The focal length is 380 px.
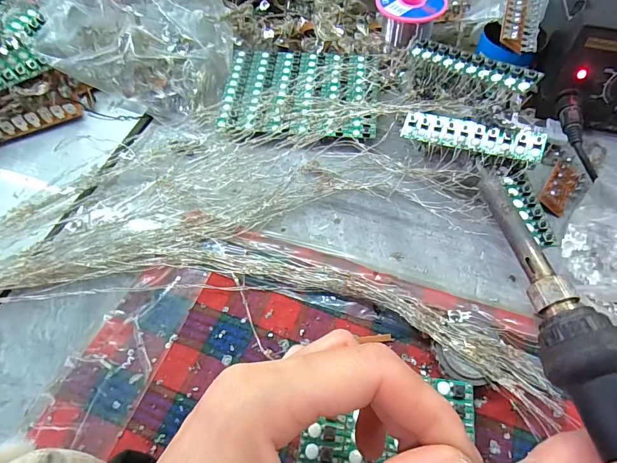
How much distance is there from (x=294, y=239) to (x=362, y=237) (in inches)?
1.91

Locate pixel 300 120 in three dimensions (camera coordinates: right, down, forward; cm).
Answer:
(-0.6, -9.1, 31.6)

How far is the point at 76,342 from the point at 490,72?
310 millimetres

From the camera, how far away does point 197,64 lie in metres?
0.335

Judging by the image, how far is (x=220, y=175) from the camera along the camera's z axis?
0.992ft

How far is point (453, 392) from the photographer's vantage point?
7.88 inches

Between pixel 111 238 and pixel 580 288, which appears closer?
pixel 580 288

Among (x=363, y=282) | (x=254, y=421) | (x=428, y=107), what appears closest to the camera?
(x=254, y=421)

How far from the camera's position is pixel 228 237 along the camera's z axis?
0.271 m

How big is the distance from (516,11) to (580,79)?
8.8 cm

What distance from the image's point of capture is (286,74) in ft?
1.127

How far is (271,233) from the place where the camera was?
27.8 cm

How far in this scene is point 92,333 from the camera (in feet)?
0.812

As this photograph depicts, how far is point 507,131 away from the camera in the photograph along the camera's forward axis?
0.247 meters

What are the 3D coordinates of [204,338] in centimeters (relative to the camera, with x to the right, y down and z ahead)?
(-6.3, 6.6, 24.1)

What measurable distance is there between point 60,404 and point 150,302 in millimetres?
69

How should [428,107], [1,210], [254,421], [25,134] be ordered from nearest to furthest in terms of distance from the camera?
[254,421], [428,107], [1,210], [25,134]

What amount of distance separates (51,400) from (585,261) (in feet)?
1.123

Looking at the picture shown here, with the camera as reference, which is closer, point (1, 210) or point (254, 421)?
point (254, 421)

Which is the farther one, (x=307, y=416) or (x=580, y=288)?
(x=580, y=288)

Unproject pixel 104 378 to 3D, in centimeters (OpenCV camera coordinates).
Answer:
(-11.7, 8.5, 23.1)

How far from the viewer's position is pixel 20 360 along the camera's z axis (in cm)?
24.4

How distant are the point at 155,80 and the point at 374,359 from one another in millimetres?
318
